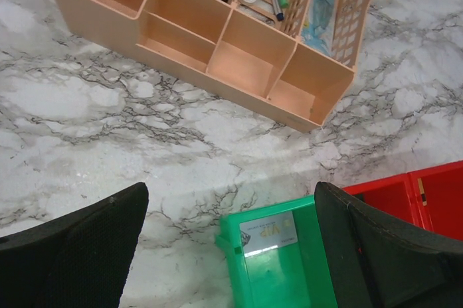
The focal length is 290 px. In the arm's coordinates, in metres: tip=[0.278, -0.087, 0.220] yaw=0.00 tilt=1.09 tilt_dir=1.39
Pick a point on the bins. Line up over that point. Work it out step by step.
Bins: pixel (271, 255)
Spot straight below the gripper: (180, 198)
Gap right in the image ≈ 0.118 m
Gap up in the image ≈ -0.073 m
Image right, in the arm's axes = (cos(yaw), sin(yaw)) = (cos(0.00), sin(0.00)) = (1.000, 0.000)
Image up, in the arm's axes = (-sin(yaw), cos(yaw)) = (0.000, 1.000)
Move = gap right * image right + gap up * image up = 0.118 * (1.000, 0.000) + (-0.073) * (0.000, 1.000) = (0.118, -0.073) m
Target = tip + move = (0.278, -0.087) + (0.118, -0.073) = (0.396, -0.160) m
Length of the move = sqrt(0.118^2 + (-0.073)^2) = 0.139 m
Lined up before the move (within 0.02 m)? 0.139 >= 0.02, so no
